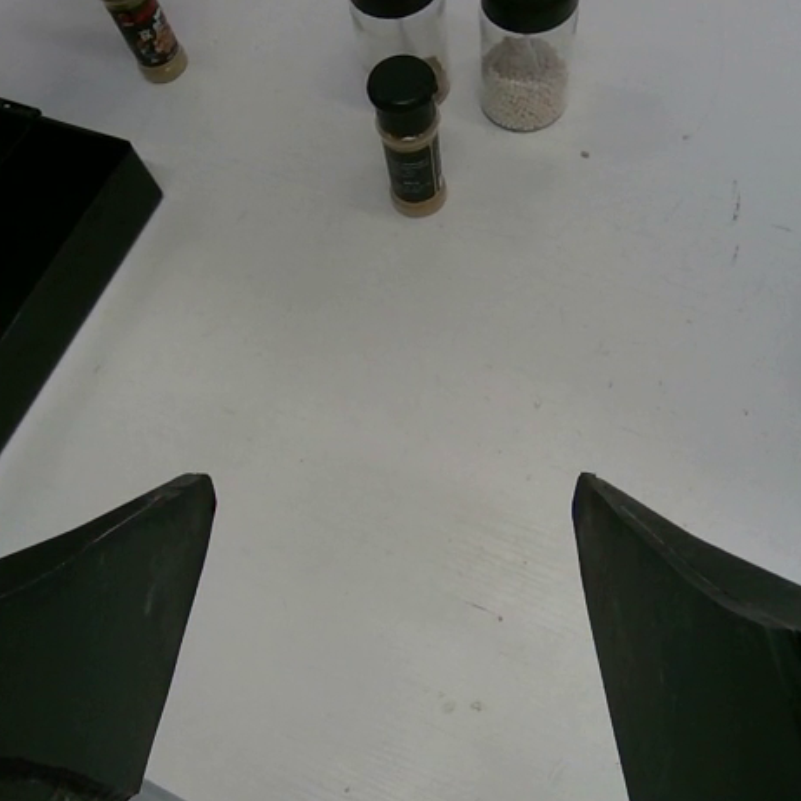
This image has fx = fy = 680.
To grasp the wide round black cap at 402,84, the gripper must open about 1.5 inches.
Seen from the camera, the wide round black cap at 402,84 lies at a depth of 15.4 inches.
